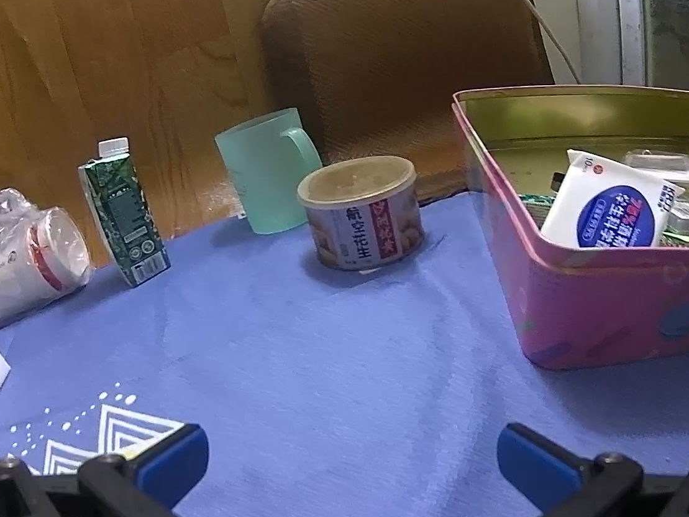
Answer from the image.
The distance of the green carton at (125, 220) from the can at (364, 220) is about 21 centimetres.
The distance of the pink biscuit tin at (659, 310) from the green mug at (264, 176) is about 31 centimetres.
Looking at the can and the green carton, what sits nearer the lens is the can.
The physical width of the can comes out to 7 centimetres.
